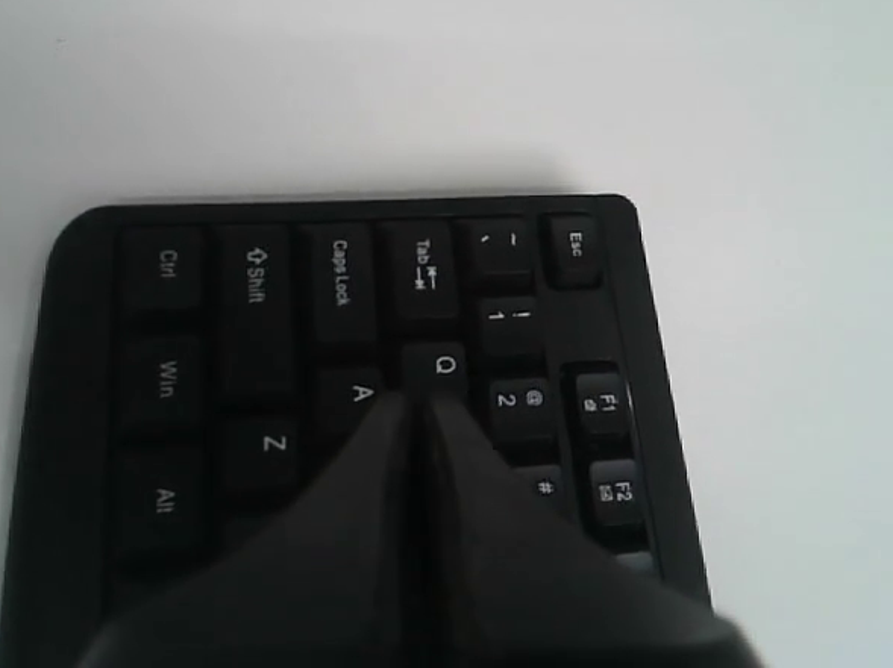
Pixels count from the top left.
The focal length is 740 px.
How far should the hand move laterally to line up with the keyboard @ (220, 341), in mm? 41 left
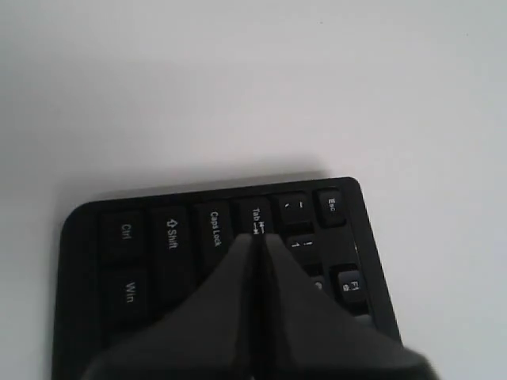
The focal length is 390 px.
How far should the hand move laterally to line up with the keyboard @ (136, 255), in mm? 49 left
